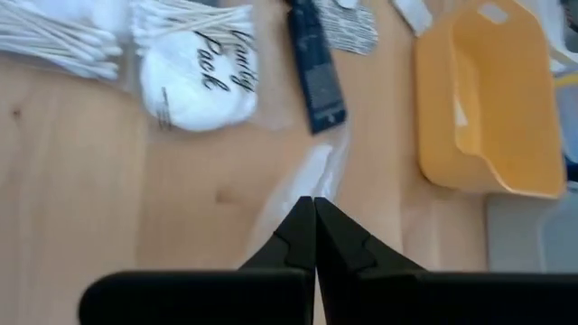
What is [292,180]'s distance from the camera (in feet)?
0.770

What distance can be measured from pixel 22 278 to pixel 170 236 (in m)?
0.072

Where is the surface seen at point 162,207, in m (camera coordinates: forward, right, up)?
(0.185, -0.079, -0.030)

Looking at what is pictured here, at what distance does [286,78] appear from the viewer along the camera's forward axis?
9.63 inches

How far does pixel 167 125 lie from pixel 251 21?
0.324 ft

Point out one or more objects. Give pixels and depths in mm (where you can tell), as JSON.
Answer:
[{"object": "yellow tray", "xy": [483, 108], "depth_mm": 372}, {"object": "black tube", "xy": [316, 68], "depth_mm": 239}, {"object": "clear bag", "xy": [302, 185]}]

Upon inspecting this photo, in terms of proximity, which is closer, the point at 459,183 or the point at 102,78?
the point at 102,78

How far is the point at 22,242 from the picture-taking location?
15.1 centimetres

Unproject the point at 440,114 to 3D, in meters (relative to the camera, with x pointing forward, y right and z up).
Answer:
(0.287, 0.150, 0.045)

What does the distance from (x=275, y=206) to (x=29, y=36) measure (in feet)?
0.573

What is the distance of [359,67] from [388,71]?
4.2 centimetres

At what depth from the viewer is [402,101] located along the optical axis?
12.42 inches

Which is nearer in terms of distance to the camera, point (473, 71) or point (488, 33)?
point (488, 33)

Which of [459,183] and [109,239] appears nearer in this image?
[109,239]

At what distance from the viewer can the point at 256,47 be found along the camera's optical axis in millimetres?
234

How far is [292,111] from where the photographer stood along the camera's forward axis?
24.3 centimetres

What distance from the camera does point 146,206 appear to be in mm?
181

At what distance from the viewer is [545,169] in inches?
12.32
